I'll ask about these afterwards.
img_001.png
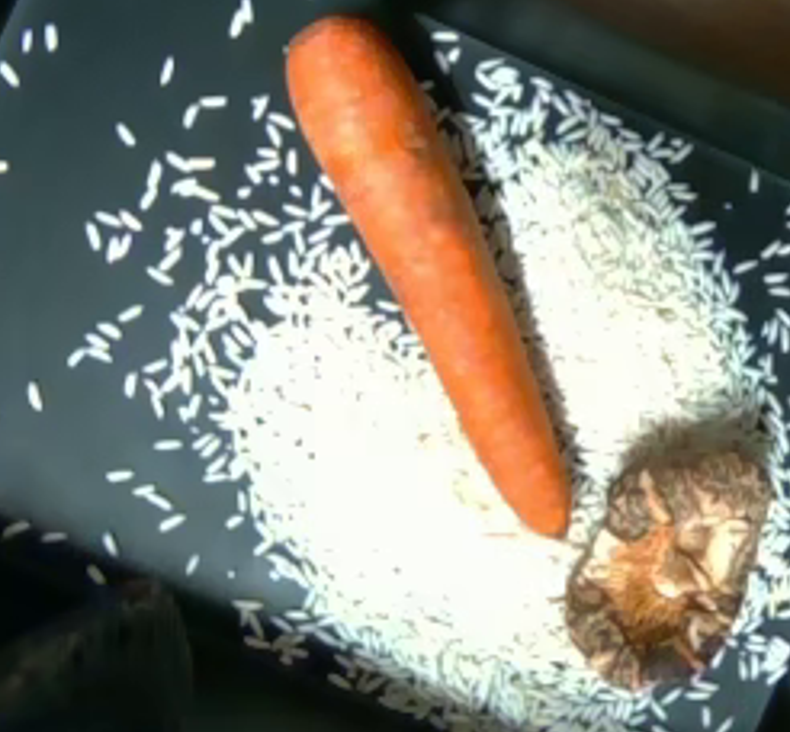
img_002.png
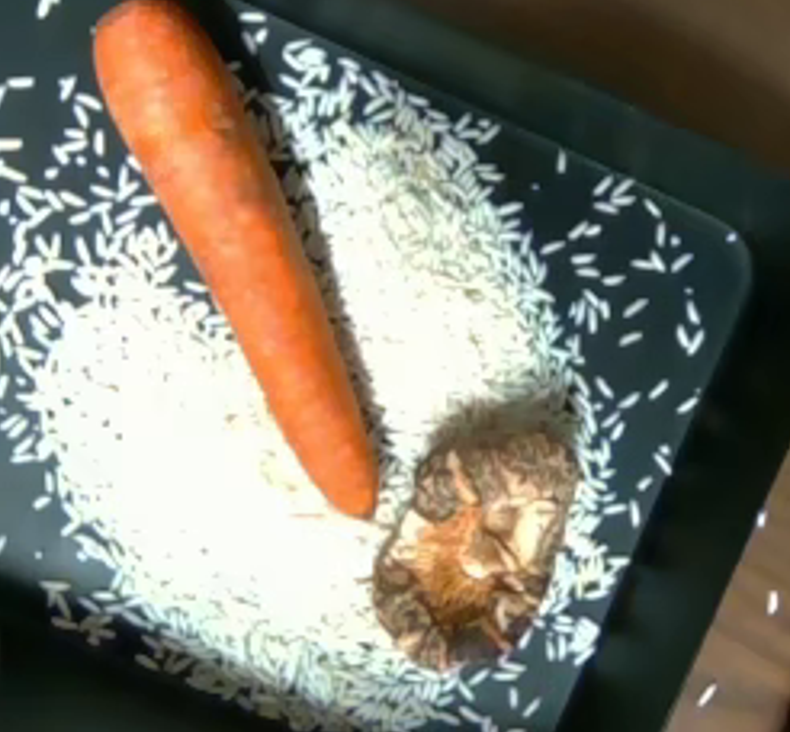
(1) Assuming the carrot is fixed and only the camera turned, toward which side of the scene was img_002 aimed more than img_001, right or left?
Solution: right
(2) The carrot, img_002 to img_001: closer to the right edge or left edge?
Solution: right edge
